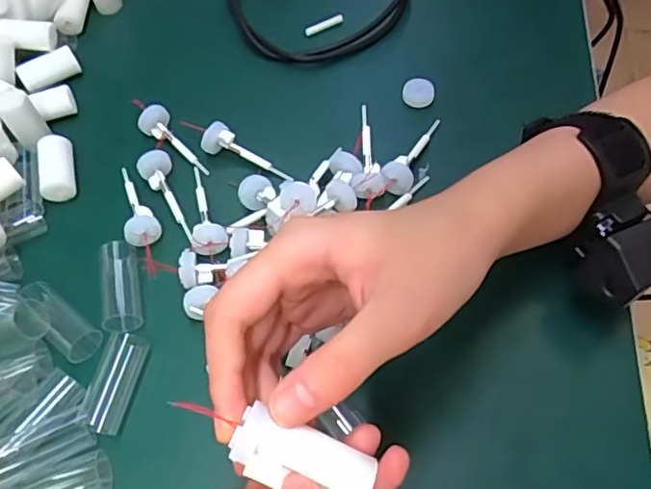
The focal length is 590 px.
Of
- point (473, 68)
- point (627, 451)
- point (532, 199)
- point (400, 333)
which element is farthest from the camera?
point (473, 68)

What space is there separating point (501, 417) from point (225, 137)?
0.232 m

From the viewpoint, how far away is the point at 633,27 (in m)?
1.527

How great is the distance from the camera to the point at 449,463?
0.916ft

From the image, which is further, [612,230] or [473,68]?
[473,68]

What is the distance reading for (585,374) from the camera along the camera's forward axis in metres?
0.294

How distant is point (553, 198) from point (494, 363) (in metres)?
0.088

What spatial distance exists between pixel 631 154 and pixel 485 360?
0.125 m

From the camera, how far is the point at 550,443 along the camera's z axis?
285mm

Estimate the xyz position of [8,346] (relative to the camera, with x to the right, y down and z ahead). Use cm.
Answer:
(-16.9, 5.4, 31.4)

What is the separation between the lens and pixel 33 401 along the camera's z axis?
296mm

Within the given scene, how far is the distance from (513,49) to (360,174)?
18.2cm

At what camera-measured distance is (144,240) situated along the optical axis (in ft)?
1.146

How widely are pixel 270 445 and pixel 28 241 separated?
0.791ft

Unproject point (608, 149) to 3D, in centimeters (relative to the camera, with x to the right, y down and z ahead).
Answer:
(13.8, -4.6, 28.7)

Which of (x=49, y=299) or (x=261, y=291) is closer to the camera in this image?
(x=261, y=291)

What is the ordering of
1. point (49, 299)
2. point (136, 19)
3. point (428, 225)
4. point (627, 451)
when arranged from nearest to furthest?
point (428, 225), point (627, 451), point (49, 299), point (136, 19)

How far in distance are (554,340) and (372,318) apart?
0.143 m

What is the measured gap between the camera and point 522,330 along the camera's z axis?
11.85 inches

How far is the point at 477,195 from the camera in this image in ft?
0.820

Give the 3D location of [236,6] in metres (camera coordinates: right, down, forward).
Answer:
(-0.066, -0.178, 0.438)

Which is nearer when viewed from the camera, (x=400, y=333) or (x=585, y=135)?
(x=400, y=333)

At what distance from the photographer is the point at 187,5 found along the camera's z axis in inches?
19.71
